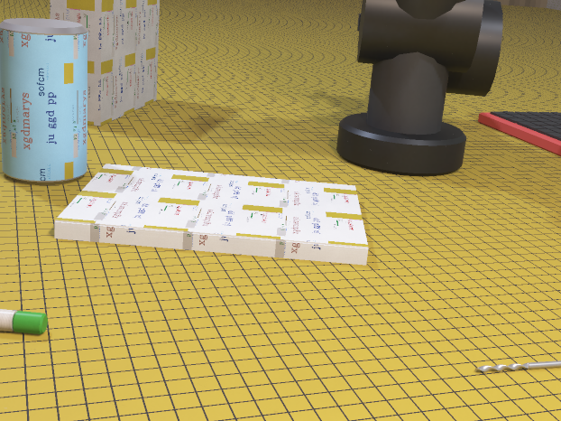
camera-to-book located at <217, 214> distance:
55.5 cm.
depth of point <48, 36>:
58.6 cm.
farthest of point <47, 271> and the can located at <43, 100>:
The can located at <43, 100>.
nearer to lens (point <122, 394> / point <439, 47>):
Point <122, 394>.
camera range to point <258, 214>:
56.2 cm.
